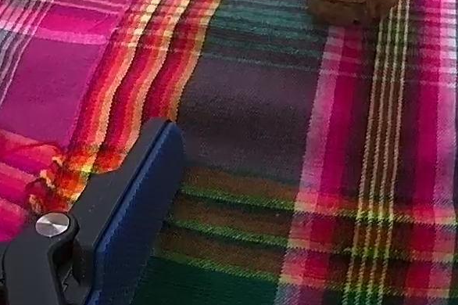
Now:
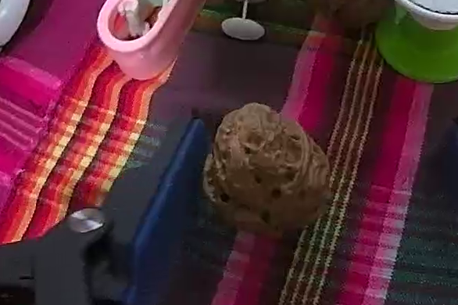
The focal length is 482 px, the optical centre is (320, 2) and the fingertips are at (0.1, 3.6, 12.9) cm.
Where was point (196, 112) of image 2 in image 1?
out of view
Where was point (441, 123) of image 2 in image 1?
out of view
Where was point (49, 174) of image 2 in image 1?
[146, 25]
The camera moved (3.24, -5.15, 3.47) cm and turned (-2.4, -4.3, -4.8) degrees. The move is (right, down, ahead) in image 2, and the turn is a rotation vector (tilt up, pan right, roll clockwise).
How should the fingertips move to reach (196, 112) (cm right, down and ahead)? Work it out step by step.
In image 1: out of view, so can't triangulate
Estimated depth ≈ 12.8 cm
Right of the camera = (x − centre x) × depth ÷ focal length = (196 − 320) × 12.8 ÷ 482 = -3.3 cm
Down from the camera = (y − centre y) × depth ÷ focal length = (112 − 2) × 12.8 ÷ 482 = 2.9 cm
Offset = (right, down, depth) − fingertips = (-3.3, 2.9, 12.8) − (0.1, 3.6, 12.9) = (-3.4, -0.7, -0.1) cm
Between the fingers? maybe
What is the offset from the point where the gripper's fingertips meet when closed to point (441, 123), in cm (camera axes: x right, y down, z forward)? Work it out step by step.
In image 1: out of view, so can't triangulate
Estimated depth ≈ 12.5 cm
Right of the camera ≈ 3.3 cm
Down from the camera ≈ 3.3 cm
Offset = (right, down, depth) − fingertips = (3.3, 3.3, 12.5) − (0.1, 3.6, 12.9) = (3.2, -0.3, -0.4) cm
Between the fingers? maybe
